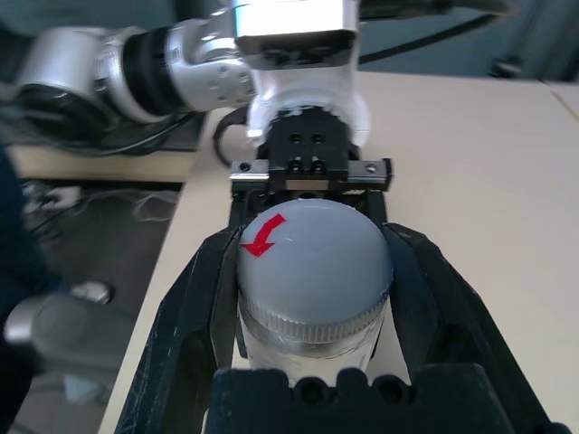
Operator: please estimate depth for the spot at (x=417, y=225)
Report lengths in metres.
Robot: 0.382
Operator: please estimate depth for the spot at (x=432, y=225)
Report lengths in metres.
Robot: 0.383
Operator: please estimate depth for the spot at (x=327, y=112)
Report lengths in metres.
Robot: 0.181
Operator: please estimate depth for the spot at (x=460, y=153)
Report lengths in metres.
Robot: 0.476
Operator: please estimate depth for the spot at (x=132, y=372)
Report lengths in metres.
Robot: 0.264
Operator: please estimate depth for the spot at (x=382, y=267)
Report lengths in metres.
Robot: 0.112
